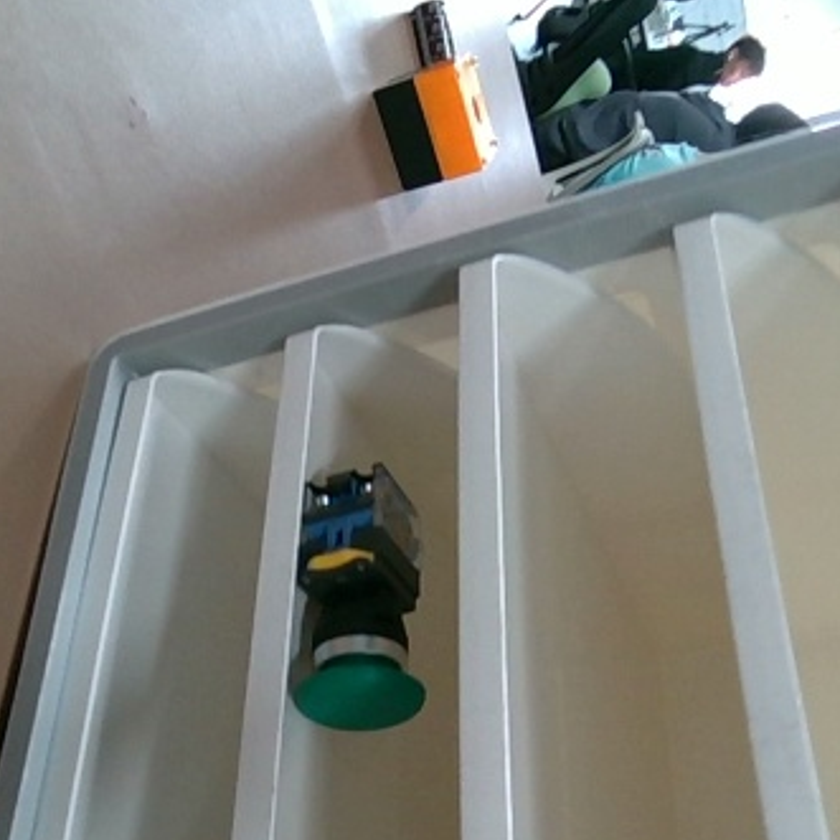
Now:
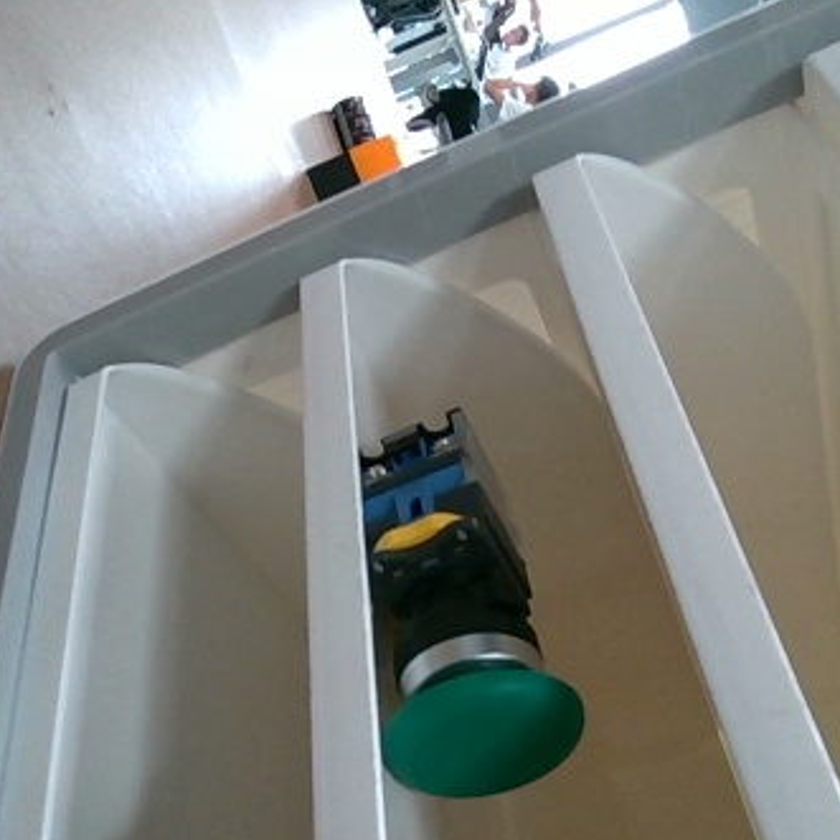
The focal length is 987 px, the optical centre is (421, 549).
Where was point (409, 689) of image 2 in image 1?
[317, 663]
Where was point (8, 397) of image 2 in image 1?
[83, 389]
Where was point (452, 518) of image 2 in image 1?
[356, 554]
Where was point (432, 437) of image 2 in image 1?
[361, 480]
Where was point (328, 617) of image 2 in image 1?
[268, 604]
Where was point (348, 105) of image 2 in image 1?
[428, 8]
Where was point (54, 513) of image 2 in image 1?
[108, 485]
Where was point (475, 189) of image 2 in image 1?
[429, 280]
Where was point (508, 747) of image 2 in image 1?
[370, 700]
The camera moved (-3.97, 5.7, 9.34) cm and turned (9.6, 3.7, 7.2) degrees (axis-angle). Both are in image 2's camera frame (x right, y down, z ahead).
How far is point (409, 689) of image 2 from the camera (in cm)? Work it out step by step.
Same point in image 1: (317, 663)
Lens distortion: small
With the camera's turn undone = (317, 663) rotated by (-9.6, -3.7, -7.2) degrees = (274, 854)
Disparity in y = 854 - 689 = 165 px
Pixels from centre = 854 - 549 = 305 px
Depth = (focal length * move down - pixels from centre * move ahead) / disparity = (987 * 5.7 - 305 * 9.34) / 165 = (5625.9 - 2848.7) / 165 = 2777.2 / 165 = 16.8 cm
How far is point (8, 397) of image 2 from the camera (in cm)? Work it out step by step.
Same point in image 1: (83, 389)
Lens distortion: small
With the camera's turn undone = (83, 389) rotated by (-9.6, -3.7, -7.2) degrees = (6, 602)
Disparity in y = 602 - 397 = 205 px
Pixels from centre = 602 - 549 = 53 px
Depth = (focal length * move down - pixels from centre * move ahead) / disparity = (987 * 5.7 - 53 * 9.34) / 205 = (5625.9 - 495.02) / 205 = 5130.88 / 205 = 25.0 cm
